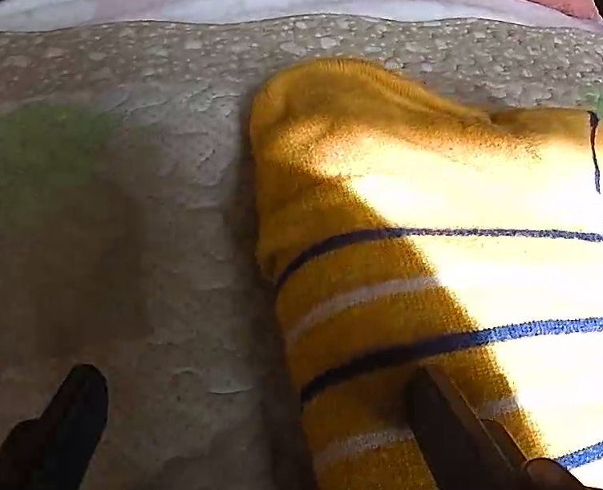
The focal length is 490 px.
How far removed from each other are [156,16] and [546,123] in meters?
0.272

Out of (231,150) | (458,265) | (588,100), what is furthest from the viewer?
(588,100)

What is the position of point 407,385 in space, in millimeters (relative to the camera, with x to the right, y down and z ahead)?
(29, 38, 129)

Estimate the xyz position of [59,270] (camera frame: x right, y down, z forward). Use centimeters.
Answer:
(-10.0, 1.1, 18.7)

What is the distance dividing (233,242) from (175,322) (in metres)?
0.045

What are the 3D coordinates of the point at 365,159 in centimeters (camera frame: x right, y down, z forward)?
(2.4, -3.2, 18.4)

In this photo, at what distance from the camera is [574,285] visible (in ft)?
0.510

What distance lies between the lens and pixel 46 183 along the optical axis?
21.3cm

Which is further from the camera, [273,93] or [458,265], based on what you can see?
[273,93]

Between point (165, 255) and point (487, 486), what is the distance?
0.512ft

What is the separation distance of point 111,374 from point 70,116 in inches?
5.85

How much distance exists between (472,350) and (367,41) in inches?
10.36

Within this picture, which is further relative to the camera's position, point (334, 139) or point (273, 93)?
point (273, 93)

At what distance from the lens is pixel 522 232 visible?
16.9 cm

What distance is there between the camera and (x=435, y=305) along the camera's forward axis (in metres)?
0.142

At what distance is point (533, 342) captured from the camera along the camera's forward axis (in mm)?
137

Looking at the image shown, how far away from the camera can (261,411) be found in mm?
166

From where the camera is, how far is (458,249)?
0.157m

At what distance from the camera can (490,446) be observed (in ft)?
0.285

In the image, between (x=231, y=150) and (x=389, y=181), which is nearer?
(x=389, y=181)

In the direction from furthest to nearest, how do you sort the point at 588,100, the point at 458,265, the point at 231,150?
the point at 588,100 → the point at 231,150 → the point at 458,265

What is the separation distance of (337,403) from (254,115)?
14.6 cm

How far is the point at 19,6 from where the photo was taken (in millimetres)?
321
